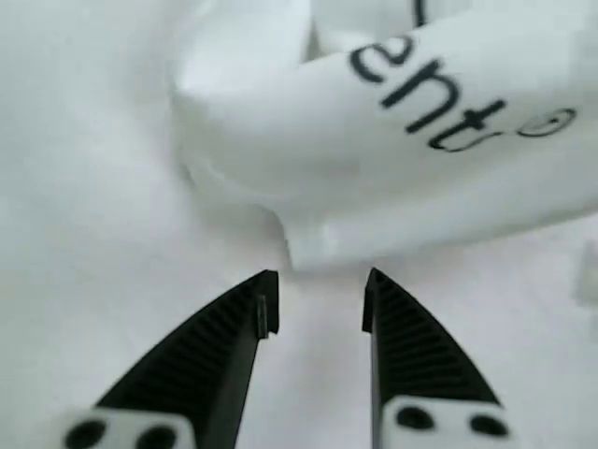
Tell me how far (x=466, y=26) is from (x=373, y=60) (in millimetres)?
20

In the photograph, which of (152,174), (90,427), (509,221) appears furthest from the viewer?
(152,174)

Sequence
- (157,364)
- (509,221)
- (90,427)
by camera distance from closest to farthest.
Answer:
(90,427) < (157,364) < (509,221)

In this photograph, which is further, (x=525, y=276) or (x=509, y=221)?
(x=525, y=276)

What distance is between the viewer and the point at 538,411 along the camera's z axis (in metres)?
0.18

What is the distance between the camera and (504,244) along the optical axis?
0.16m

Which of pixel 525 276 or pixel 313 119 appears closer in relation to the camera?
pixel 313 119

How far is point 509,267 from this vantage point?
16.4 cm

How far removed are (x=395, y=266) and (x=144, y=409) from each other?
11.1cm

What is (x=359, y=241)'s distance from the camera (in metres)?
0.14

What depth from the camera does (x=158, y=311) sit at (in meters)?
0.18

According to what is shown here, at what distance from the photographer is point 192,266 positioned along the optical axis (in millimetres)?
171

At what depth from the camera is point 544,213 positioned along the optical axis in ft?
0.43

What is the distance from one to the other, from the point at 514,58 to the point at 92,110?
0.463 feet

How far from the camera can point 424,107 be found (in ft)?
0.30

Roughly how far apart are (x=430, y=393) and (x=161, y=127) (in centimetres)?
12.9

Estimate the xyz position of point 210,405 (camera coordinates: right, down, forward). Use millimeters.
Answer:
(-17, 35, 82)

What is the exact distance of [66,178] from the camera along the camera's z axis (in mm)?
165

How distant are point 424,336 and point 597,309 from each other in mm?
110

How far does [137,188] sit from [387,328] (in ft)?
0.36

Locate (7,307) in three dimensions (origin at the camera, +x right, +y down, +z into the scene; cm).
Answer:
(-12.5, 3.6, 18.0)

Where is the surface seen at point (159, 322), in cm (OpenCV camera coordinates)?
(-5.9, 4.1, 17.8)

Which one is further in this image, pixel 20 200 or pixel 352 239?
pixel 20 200
